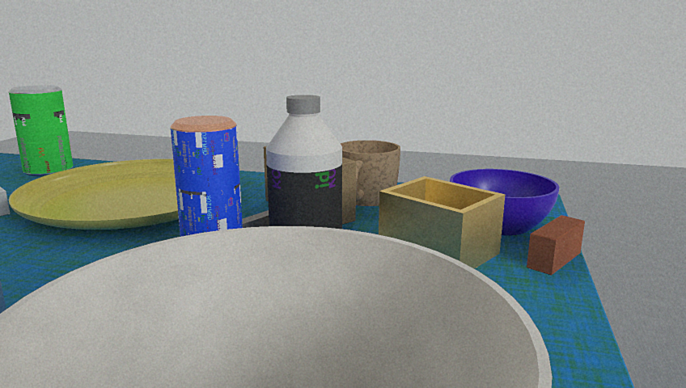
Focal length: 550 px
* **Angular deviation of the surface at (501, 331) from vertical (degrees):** 10
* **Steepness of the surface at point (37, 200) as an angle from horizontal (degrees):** 24
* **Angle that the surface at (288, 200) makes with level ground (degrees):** 90
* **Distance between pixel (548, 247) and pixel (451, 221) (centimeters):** 8.9
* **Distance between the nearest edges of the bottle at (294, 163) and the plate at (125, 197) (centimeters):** 10.0
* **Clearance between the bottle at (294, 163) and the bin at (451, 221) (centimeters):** 3.5
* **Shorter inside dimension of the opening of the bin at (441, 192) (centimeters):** 6.0
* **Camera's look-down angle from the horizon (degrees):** 17
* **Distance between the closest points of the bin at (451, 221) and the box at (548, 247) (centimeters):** 3.3
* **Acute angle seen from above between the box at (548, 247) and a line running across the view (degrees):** 47
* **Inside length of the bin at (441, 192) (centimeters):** 7.8
